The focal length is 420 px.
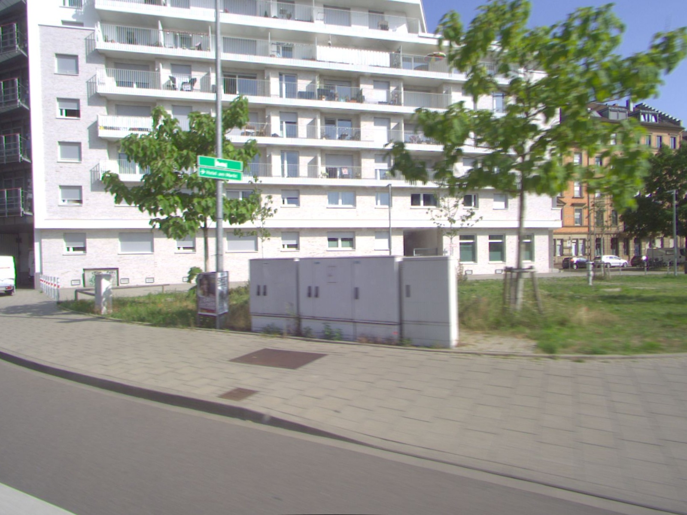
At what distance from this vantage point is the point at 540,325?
25.5 feet

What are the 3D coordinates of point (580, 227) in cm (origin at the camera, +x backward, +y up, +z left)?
(-5625, 376, -3088)

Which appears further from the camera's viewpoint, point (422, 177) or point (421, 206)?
point (421, 206)

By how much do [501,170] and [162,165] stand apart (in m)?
8.08

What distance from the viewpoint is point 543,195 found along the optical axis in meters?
6.80

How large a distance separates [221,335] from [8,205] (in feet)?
87.7

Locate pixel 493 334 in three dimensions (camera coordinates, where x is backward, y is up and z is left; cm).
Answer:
(-748, -130, -263)

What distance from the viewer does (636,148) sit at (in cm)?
637

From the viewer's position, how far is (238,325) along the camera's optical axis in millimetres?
8959

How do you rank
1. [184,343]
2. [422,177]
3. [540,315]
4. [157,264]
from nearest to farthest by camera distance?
[184,343] → [540,315] → [422,177] → [157,264]

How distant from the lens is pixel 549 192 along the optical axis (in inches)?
273

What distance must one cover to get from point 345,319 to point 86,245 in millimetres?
27218

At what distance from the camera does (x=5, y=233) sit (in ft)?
113

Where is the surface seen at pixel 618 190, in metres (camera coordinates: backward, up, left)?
(-7.11, 1.06, -4.51)

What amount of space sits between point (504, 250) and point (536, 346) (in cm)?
3204

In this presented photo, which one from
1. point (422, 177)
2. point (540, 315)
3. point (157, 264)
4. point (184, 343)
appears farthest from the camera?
point (157, 264)

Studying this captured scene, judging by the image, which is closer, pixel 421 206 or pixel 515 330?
pixel 515 330

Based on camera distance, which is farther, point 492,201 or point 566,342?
point 492,201

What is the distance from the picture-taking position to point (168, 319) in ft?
31.4

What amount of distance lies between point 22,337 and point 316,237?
2421 centimetres

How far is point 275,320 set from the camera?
8.12 m

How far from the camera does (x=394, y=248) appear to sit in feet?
111

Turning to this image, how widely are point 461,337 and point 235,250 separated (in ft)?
83.4
